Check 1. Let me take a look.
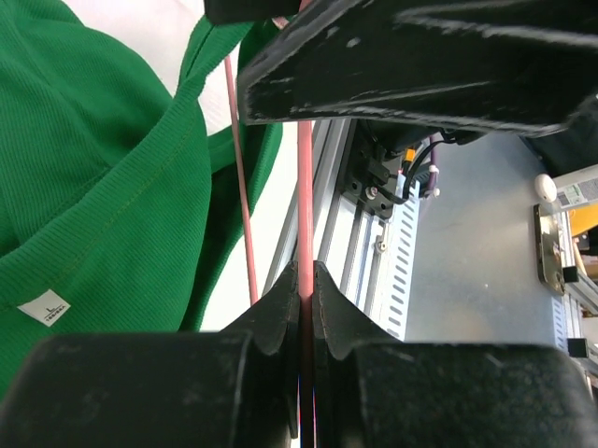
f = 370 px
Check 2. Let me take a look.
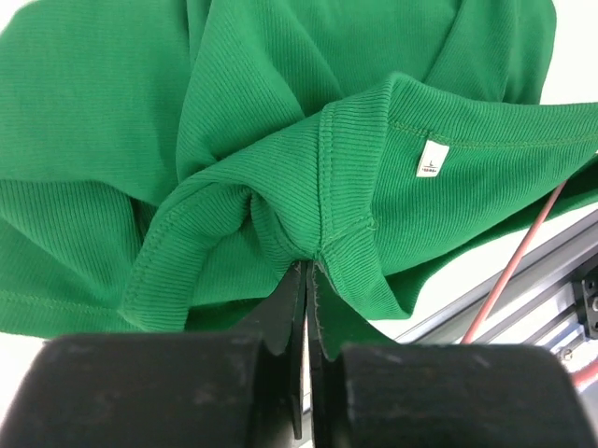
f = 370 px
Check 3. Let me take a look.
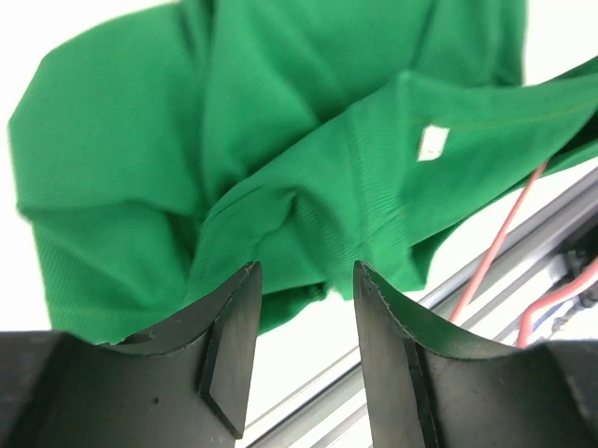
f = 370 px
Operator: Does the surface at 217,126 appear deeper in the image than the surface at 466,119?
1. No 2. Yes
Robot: 1
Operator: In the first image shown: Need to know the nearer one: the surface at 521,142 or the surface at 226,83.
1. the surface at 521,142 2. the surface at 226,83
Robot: 2
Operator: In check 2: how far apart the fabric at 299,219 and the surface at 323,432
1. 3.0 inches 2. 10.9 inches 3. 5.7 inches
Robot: 1
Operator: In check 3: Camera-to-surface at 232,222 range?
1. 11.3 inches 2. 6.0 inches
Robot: 2
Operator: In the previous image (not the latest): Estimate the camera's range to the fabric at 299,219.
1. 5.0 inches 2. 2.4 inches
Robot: 1
